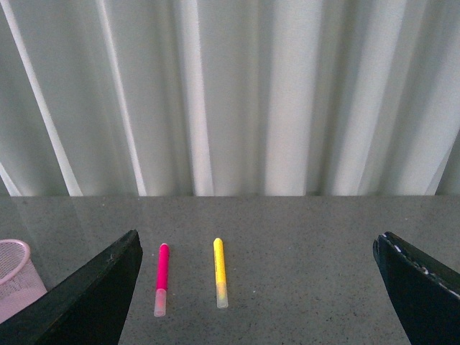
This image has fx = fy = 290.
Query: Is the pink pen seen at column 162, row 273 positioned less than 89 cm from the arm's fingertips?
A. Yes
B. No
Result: A.
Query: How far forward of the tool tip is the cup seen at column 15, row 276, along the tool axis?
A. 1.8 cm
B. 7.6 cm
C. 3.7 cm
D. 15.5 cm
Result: D.
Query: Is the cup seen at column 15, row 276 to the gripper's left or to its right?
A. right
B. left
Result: B.
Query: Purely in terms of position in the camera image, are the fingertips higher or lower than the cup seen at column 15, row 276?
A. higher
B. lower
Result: A.
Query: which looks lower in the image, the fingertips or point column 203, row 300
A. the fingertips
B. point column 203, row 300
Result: B.
